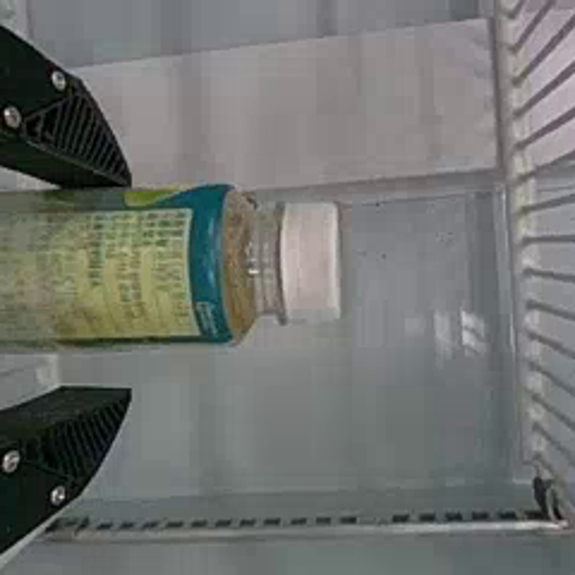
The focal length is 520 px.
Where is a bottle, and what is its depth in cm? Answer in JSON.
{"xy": [61, 269], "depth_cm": 15.7}
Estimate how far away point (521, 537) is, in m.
0.263
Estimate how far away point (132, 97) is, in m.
0.305
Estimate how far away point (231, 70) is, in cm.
29.9
